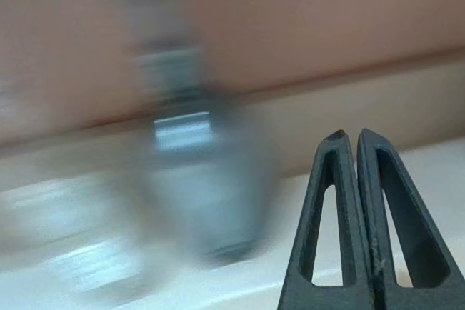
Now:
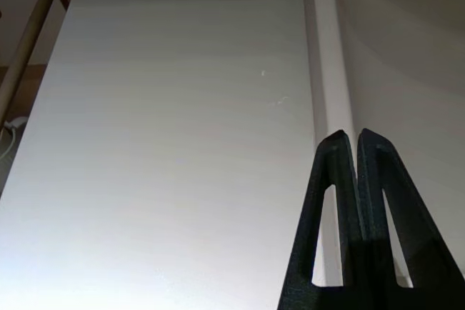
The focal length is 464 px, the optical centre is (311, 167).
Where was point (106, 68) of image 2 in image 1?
out of view
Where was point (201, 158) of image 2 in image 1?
out of view
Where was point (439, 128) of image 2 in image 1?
out of view
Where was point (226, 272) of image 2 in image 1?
out of view
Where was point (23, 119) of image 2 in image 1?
out of view
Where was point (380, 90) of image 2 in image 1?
out of view
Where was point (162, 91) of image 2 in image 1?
out of view
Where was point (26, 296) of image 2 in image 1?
out of view
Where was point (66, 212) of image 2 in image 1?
out of view
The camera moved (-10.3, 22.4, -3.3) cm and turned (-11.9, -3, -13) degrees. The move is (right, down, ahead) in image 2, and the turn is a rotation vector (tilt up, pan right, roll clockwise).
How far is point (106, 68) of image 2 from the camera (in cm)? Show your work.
In image 1: out of view, so can't triangulate
Depth ≈ 37.9 cm
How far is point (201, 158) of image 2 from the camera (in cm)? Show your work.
In image 1: out of view, so can't triangulate
Depth ≈ 33.1 cm
